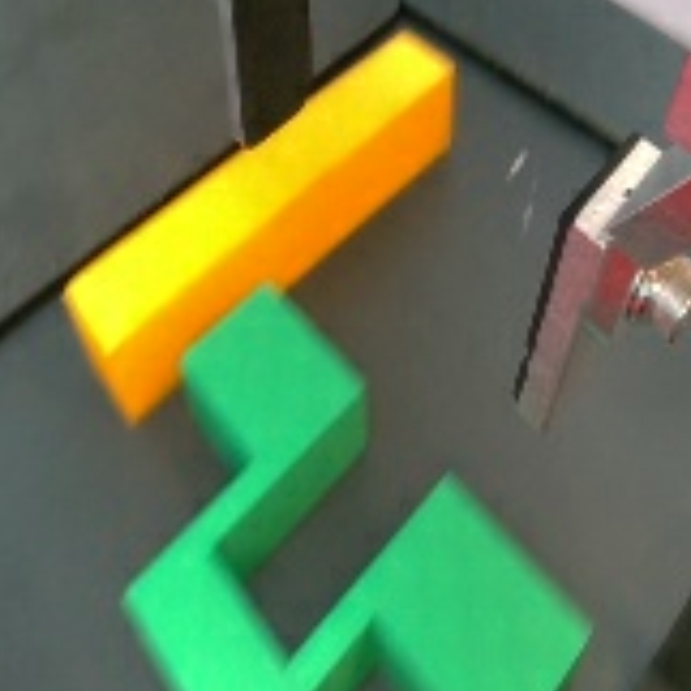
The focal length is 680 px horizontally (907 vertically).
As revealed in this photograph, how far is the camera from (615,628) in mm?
233

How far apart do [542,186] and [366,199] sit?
0.304 feet

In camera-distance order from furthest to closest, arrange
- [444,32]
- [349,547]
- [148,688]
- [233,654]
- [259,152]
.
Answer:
[444,32]
[259,152]
[349,547]
[148,688]
[233,654]

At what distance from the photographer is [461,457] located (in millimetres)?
271

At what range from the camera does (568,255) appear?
0.373 feet

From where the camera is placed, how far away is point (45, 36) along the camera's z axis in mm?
321

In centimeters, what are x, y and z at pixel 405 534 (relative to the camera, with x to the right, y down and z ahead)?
(2.0, 4.7, 22.3)

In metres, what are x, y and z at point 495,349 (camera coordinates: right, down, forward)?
(0.067, 0.002, 0.297)

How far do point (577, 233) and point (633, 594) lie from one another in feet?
0.544

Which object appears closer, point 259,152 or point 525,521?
point 525,521

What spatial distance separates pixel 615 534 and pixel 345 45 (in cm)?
26.4

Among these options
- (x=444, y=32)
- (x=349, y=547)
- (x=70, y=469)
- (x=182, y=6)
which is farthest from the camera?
(x=444, y=32)

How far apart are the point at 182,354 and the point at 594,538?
0.579 ft

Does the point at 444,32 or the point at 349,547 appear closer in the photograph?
the point at 349,547

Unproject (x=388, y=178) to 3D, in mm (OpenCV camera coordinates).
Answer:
(22, -63, 341)

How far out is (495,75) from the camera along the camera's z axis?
0.398 meters

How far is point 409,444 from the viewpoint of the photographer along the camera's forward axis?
0.276 metres

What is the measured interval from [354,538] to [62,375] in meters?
0.147

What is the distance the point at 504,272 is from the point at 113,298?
176 mm

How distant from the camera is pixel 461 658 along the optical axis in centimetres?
20.1

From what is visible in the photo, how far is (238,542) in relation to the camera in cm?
23.5

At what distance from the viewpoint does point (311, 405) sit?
0.251 meters

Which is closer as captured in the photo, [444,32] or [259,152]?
[259,152]
